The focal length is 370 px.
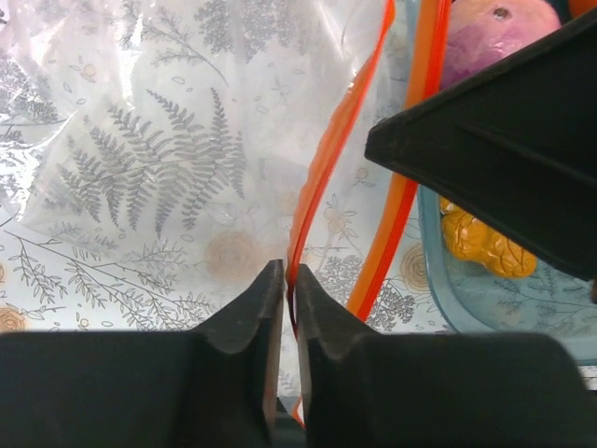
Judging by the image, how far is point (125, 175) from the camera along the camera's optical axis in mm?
255

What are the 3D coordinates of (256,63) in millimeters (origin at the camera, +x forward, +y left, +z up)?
(249, 23, 112)

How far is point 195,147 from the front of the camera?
0.255 m

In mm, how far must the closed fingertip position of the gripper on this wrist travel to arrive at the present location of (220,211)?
128

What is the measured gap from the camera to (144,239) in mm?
263

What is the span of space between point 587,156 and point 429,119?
0.043m

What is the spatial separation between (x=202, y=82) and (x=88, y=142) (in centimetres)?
8.9

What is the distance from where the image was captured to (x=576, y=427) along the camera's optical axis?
0.090 feet

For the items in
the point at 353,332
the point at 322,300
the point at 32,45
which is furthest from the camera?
the point at 32,45

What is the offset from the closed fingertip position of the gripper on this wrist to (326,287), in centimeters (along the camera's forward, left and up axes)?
(12.9, -2.8, -2.7)

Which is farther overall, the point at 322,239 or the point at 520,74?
the point at 322,239

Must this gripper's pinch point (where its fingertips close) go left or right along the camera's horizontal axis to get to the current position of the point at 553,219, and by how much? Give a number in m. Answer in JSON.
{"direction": "right", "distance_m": 0.076}

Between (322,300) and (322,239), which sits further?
(322,239)

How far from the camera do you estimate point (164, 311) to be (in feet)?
0.896

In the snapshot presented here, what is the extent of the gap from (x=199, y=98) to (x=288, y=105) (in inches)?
2.43

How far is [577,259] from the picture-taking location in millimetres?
95

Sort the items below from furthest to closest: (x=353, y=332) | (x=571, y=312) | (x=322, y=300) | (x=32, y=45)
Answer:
1. (x=571, y=312)
2. (x=32, y=45)
3. (x=322, y=300)
4. (x=353, y=332)

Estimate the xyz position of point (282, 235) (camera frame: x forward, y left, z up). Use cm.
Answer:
(27.0, 0.7, -0.6)

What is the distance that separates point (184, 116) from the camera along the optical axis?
0.825ft

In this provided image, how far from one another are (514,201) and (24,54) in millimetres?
295

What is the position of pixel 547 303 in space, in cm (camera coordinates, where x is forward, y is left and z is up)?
(29.4, -20.8, -6.2)

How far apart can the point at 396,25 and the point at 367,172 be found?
102mm

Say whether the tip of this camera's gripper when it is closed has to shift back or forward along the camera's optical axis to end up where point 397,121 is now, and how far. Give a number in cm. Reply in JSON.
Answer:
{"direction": "back", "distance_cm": 2.6}

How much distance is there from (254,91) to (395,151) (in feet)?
0.505

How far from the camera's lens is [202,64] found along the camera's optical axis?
0.810 feet

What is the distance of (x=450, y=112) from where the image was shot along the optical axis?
0.111 metres

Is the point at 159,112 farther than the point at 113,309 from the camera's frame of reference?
No
